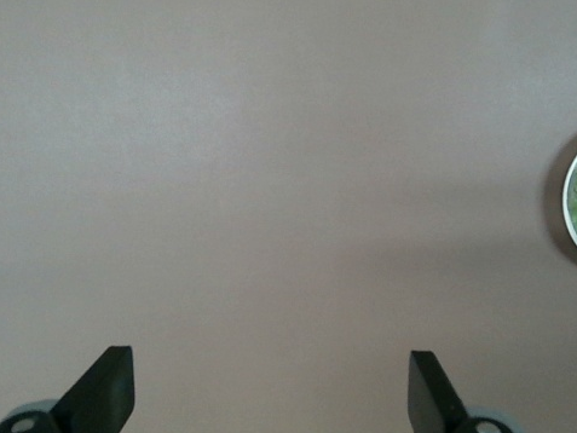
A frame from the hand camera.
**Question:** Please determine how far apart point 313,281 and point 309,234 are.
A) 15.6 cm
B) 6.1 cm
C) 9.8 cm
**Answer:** B

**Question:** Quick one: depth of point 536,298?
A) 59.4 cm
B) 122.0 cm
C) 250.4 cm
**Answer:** A

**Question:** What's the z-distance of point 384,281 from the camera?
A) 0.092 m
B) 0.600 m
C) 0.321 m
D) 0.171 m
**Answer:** B

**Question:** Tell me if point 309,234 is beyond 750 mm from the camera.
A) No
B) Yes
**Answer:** A

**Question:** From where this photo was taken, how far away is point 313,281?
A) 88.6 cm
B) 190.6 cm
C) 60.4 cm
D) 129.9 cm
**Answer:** C

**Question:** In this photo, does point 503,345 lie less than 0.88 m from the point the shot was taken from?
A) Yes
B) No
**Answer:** A

